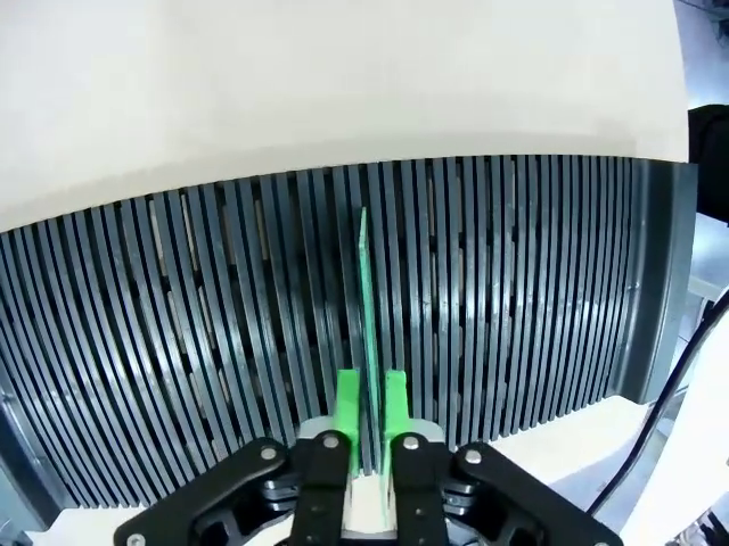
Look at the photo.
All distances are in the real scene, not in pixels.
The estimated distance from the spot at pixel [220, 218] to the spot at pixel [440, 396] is 151 mm.
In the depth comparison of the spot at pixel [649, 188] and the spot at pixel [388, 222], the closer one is the spot at pixel [388, 222].
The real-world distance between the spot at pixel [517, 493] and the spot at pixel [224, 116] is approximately 188 mm.
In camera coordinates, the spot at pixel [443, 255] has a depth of 198 mm.
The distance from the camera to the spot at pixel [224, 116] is 175 mm.
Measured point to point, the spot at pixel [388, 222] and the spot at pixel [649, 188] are 181 mm apart.
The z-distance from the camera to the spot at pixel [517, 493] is 82 mm.
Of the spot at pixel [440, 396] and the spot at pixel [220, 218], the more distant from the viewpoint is the spot at pixel [440, 396].
